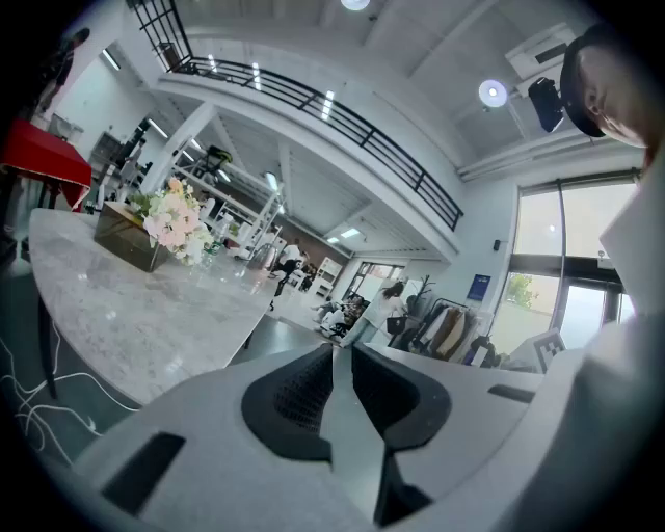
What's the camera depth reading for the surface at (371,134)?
8.0 feet
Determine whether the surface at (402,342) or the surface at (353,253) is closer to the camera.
the surface at (402,342)
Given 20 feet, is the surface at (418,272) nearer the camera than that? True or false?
true
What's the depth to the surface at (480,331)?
5.3 feet
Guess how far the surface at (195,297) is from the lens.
1.1 feet
